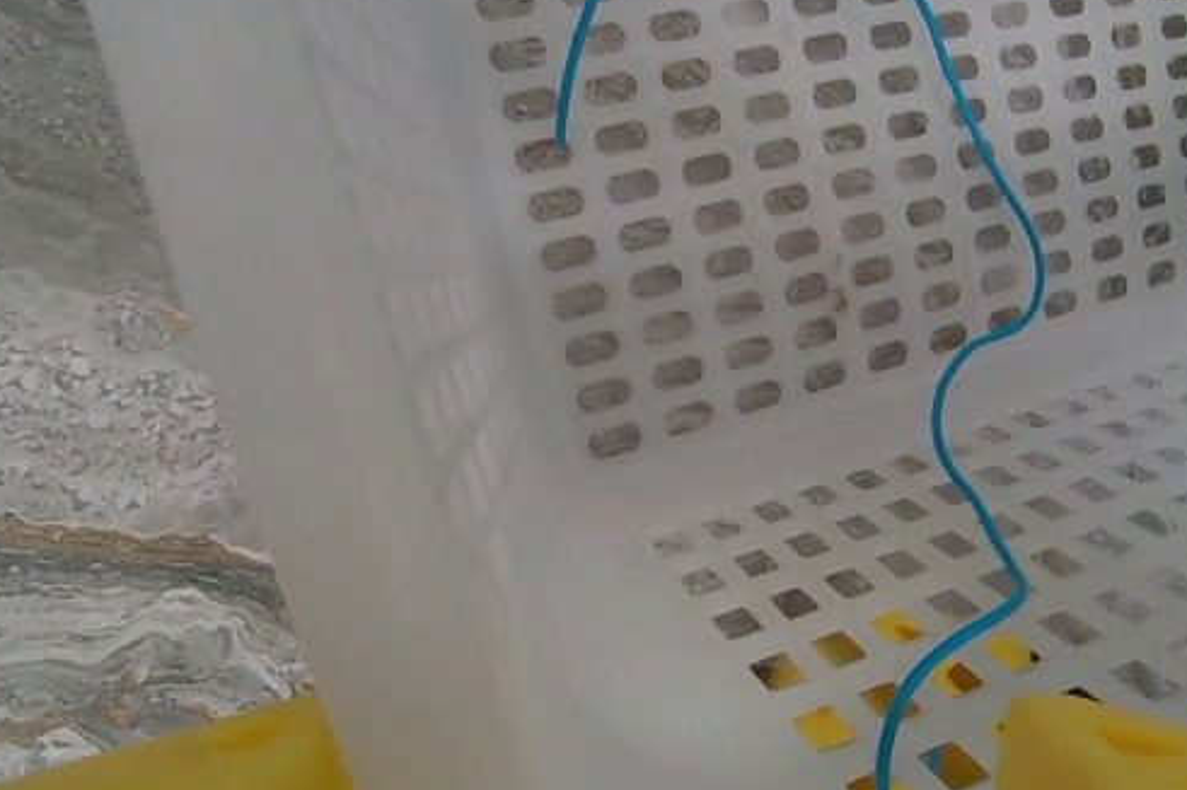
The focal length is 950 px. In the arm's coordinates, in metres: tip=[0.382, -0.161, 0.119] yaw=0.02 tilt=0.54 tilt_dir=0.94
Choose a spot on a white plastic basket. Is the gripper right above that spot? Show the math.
White plastic basket: pixel (578, 419)
Going straight down, the gripper lands at: (515, 557)
Gap right in the image ≈ 0.012 m
Gap up in the image ≈ 0.027 m
Image right, in the arm's axes = (cos(yaw), sin(yaw)) = (cos(0.02), sin(0.02)) = (1.000, 0.020)
Image up, in the arm's axes = (-sin(yaw), cos(yaw)) = (-0.020, 1.000)
Move = gap right × image right + gap up × image up = 0.012 × (1.000, 0.020) + 0.027 × (-0.020, 1.000) = (0.011, 0.027) m
Goal = tip + move = (0.382, -0.161) + (0.011, 0.027) = (0.393, -0.134) m
Distance to move = √(0.011² + 0.027²) = 0.029 m
Lined up (within 0.02 m)? 0.029 ≥ 0.02, so no
